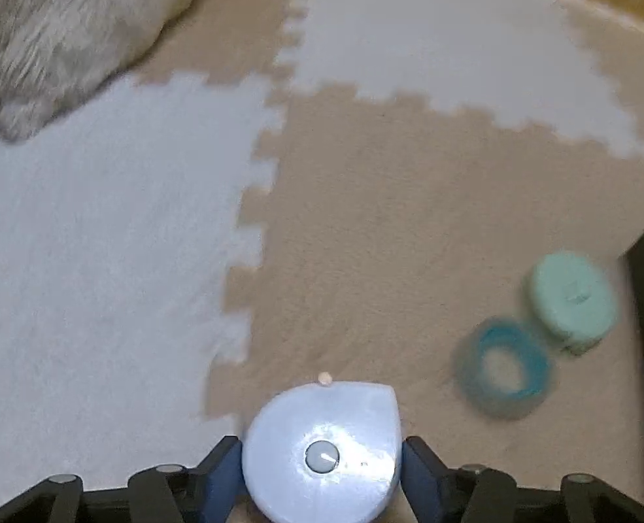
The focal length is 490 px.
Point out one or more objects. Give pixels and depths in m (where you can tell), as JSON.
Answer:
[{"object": "pale blue round case", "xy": [322, 461], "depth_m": 0.132}, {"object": "teal ring-shaped tape roll", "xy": [504, 376]}, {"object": "mint round case", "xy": [573, 308], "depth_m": 0.211}]

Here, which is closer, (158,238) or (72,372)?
(72,372)

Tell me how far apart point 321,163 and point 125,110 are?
0.128 m

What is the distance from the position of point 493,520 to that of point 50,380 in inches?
7.11

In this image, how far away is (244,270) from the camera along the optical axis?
0.720 feet

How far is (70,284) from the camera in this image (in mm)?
206

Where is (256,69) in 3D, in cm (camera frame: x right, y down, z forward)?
(-4.3, -13.1, 31.0)

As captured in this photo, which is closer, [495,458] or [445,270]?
[495,458]

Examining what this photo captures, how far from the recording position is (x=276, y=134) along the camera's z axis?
274 millimetres

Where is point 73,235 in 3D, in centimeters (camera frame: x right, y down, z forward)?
(-12.3, -1.6, 22.2)

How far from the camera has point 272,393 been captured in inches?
7.41

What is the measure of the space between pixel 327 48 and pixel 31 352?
27.8 cm

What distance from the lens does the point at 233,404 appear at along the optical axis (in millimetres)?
184

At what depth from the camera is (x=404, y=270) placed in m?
0.228

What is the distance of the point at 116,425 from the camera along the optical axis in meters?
0.173

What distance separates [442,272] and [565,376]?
0.078 meters

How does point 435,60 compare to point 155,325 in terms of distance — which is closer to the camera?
point 155,325

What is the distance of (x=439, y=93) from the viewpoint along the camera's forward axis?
12.44 inches
